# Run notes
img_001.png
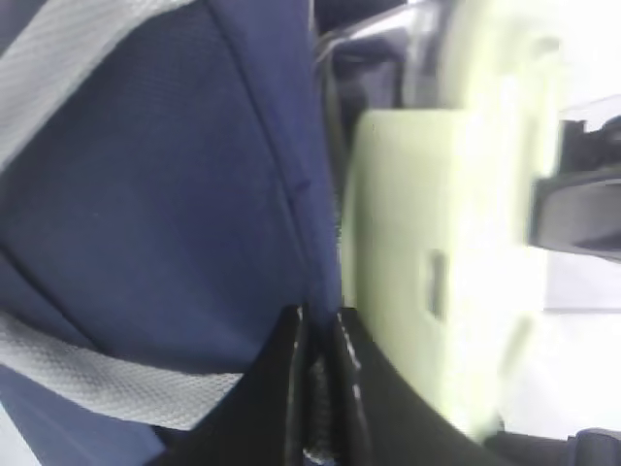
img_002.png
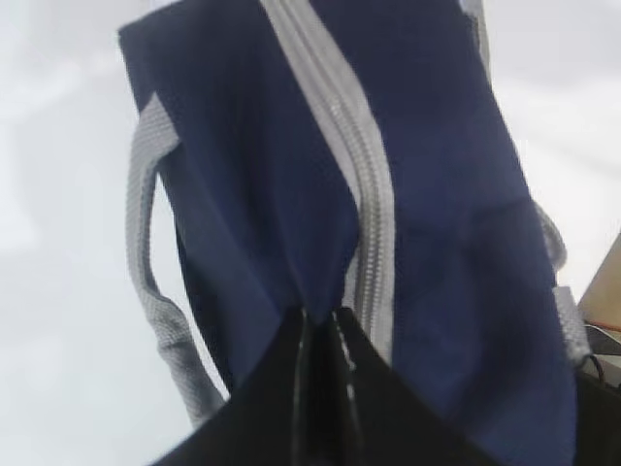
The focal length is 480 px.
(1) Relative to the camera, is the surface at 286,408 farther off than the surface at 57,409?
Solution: No
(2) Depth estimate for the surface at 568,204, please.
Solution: 36.6cm
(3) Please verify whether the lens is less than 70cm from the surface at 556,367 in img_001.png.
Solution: No
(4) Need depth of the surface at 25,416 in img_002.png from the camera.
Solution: 34.5cm
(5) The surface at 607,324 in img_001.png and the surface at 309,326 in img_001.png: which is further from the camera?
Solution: The surface at 607,324 in img_001.png
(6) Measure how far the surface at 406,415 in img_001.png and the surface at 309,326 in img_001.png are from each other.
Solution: 3.7cm
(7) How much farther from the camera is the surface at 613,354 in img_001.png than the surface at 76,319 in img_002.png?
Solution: 60.9cm
